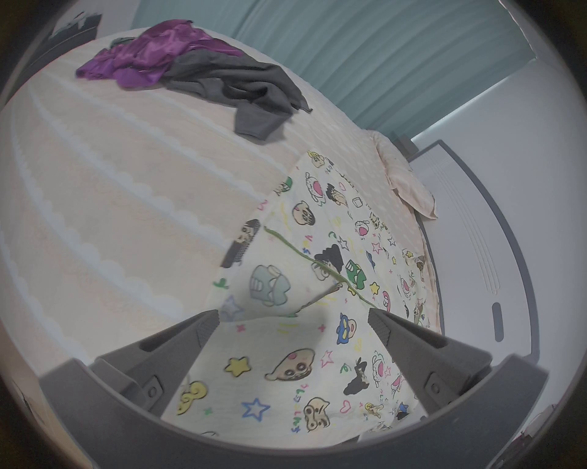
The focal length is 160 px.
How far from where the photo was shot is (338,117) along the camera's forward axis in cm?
69.0

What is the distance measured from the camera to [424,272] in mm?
537

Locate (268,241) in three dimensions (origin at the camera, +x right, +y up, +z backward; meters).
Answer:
(-0.028, -0.008, -0.177)

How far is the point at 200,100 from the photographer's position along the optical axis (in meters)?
0.20

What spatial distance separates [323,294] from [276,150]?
0.791 feet

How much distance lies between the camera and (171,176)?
14.0cm

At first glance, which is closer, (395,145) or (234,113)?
(234,113)

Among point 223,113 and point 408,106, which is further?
point 408,106

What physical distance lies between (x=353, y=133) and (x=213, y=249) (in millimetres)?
873

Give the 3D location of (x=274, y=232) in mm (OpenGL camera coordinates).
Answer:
(-23, 2, -185)

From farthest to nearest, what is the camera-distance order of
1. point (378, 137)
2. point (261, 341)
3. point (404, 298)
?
point (378, 137), point (404, 298), point (261, 341)

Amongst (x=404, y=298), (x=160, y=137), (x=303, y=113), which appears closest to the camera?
(x=160, y=137)

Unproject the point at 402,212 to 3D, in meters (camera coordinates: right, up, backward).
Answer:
(0.486, 0.096, -0.617)

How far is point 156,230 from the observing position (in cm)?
11.5

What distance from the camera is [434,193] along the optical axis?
2.481 ft

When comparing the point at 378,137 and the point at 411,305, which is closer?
the point at 411,305

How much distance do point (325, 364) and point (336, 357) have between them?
20 millimetres

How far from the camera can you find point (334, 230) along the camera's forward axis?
0.25m

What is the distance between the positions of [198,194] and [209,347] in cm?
14.8

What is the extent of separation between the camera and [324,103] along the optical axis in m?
0.69

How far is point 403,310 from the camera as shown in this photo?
0.961ft

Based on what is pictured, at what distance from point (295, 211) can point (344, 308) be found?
0.490ft

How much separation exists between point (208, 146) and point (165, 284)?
177 mm
